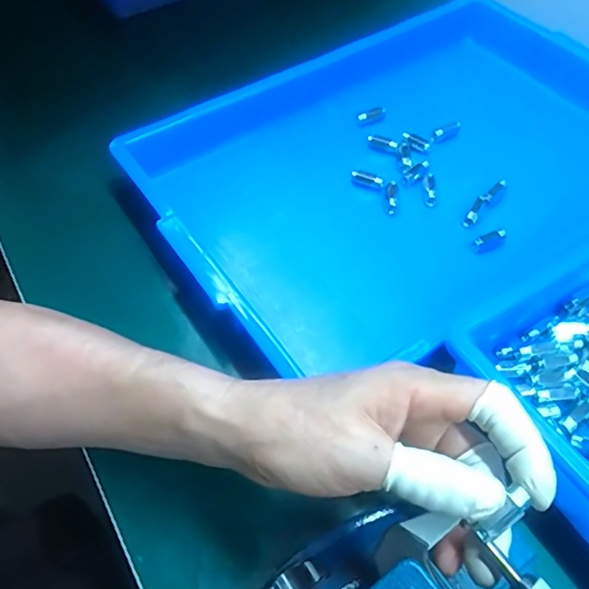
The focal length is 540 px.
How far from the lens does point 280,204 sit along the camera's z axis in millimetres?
453

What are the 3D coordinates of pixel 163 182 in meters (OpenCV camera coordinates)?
(-0.114, -0.097, 0.467)

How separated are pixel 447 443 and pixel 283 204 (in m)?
0.262

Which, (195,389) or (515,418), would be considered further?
(195,389)

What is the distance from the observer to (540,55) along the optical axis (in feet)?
1.729

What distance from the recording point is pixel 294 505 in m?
0.318

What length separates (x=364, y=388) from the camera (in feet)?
0.791

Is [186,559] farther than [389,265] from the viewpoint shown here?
No

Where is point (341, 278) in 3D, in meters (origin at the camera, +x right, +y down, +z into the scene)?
(0.036, -0.012, 0.407)

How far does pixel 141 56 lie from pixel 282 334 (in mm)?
485

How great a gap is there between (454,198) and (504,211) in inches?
1.58

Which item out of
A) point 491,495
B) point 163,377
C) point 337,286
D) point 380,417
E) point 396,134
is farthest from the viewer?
point 396,134

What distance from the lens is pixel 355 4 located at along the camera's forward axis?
764mm

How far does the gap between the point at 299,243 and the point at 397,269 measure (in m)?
0.080

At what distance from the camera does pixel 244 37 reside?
73.8cm

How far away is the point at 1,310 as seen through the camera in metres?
0.323

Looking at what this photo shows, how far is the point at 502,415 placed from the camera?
0.233m

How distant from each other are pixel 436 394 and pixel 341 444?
5.0 centimetres

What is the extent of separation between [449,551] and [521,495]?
4.2 cm

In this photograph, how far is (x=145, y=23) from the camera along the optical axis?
640mm

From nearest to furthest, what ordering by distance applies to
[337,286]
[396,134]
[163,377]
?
[163,377]
[337,286]
[396,134]

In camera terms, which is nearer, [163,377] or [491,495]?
[491,495]

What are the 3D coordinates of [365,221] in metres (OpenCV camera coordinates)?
(0.058, -0.060, 0.438)
